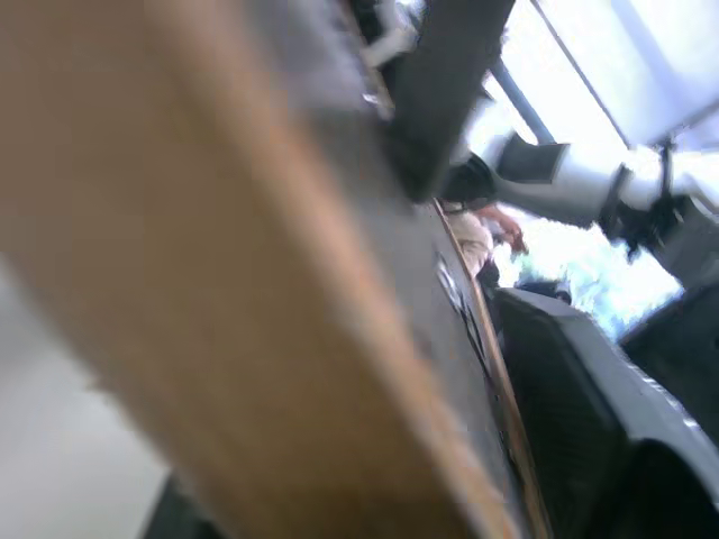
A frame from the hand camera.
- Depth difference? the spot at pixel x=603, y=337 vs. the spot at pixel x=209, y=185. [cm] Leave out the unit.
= 3.0
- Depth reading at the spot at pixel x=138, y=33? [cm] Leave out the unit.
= 3.7
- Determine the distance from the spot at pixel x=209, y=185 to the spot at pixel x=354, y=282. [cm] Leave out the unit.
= 1.7
